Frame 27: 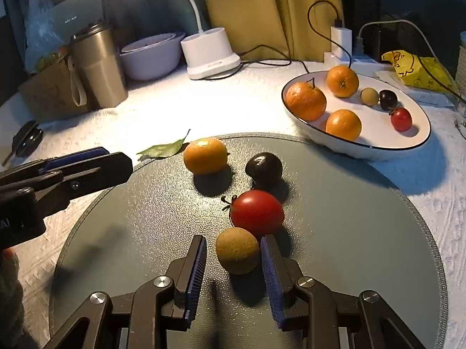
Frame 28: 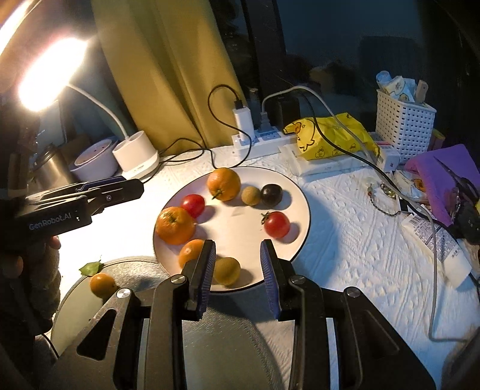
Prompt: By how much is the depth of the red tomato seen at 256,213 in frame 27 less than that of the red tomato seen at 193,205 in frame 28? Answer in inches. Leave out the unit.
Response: 3.8

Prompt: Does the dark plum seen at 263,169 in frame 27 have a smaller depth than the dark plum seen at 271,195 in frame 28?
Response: Yep.

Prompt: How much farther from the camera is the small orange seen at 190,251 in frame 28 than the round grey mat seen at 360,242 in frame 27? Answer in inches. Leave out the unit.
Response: 1.5

